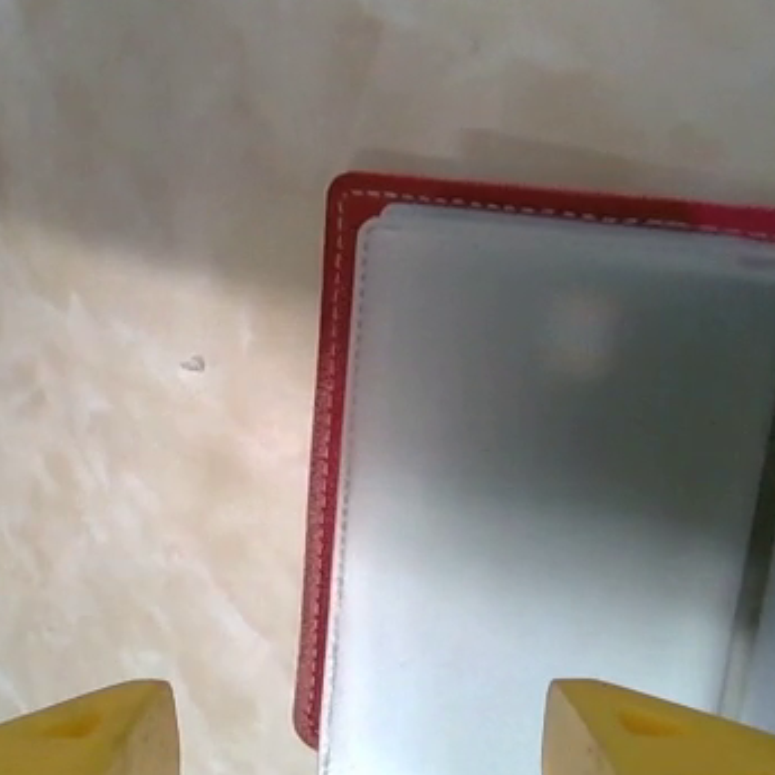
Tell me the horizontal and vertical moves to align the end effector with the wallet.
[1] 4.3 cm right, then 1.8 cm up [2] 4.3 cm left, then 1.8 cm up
[1]
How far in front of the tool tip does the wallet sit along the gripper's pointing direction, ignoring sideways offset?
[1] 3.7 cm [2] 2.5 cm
[2]
